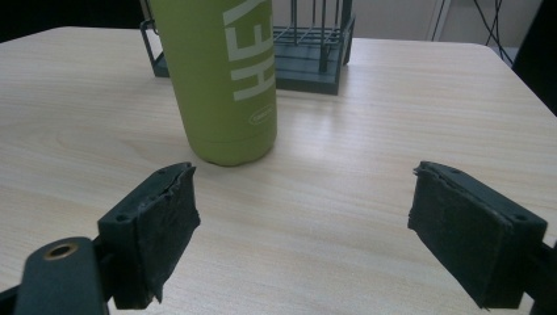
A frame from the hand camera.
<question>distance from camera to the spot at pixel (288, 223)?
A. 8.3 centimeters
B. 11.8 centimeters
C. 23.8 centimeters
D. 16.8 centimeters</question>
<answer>D</answer>
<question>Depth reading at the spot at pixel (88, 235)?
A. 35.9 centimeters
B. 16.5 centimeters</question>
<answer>B</answer>
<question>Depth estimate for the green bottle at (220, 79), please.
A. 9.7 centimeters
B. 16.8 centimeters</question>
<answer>B</answer>
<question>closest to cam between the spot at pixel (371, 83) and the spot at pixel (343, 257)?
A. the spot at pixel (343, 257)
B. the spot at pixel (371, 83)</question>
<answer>A</answer>
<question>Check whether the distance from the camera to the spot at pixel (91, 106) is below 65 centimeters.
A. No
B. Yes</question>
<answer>B</answer>
